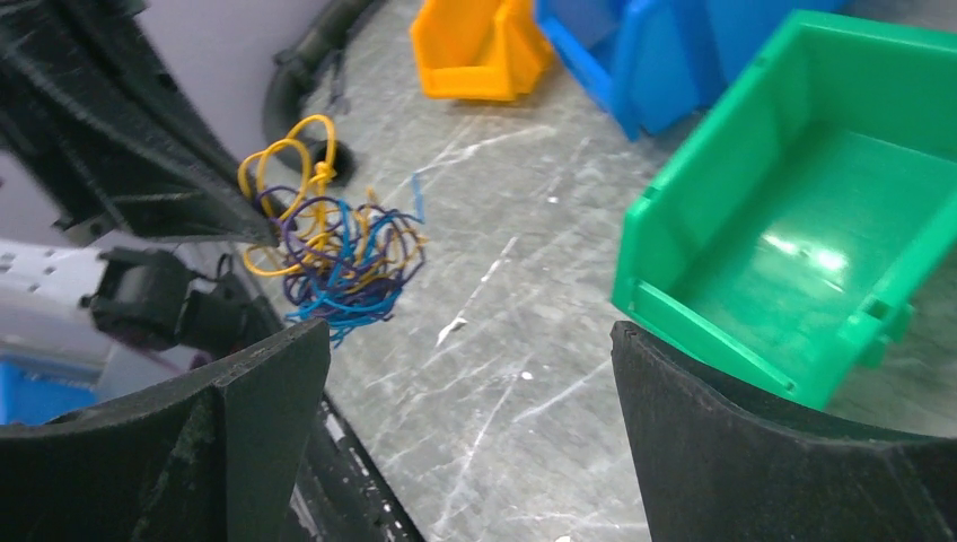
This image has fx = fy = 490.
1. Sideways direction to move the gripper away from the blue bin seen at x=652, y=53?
Left.
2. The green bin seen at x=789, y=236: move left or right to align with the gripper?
Left.
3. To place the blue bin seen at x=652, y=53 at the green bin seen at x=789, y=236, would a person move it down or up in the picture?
Down.
